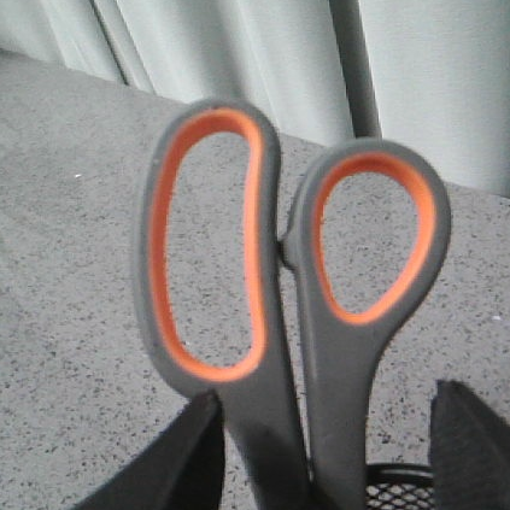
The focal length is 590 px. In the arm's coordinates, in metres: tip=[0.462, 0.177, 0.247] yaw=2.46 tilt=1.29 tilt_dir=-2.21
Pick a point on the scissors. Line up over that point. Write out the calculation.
Scissors: pixel (315, 498)
Going straight down, the gripper lands at: (356, 503)
Error right in the picture ≈ -0.009 m
Error up in the picture ≈ 0.000 m
Picture right, in the arm's axes = (cos(yaw), sin(yaw)) = (cos(2.46), sin(2.46)) = (-0.777, 0.630)
Picture up, in the arm's axes = (-sin(yaw), cos(yaw)) = (-0.630, -0.777)
Move = error right · picture right + error up · picture up = -0.009 · (-0.777, 0.630) + 0.000 · (-0.630, -0.777) = (0.007, -0.006) m
Goal = tip + move = (0.462, 0.177) + (0.007, -0.006) = (0.469, 0.171) m
Distance to move = √(0.007² + (-0.006)²) = 0.009 m
Already lined up (within 0.02 m)? 0.009 < 0.02, so yes
